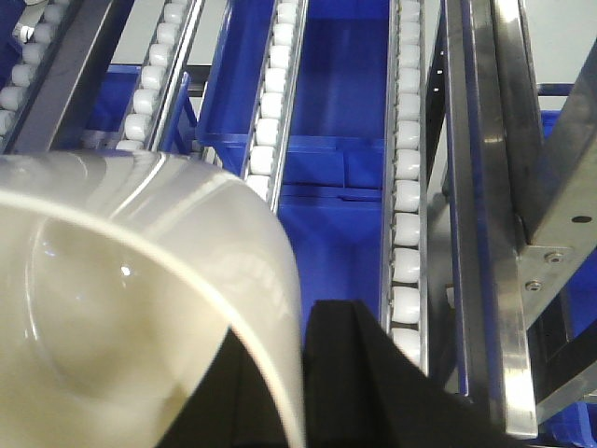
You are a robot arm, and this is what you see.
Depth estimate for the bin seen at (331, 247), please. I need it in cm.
approx. 92.4 cm
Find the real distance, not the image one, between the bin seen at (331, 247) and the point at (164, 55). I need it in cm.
approx. 50.2 cm
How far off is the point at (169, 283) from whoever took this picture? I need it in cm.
approx. 15.2 cm
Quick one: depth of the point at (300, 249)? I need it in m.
approx. 0.938 m
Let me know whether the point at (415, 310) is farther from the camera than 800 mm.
no
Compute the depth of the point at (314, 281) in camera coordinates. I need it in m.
approx. 0.904 m
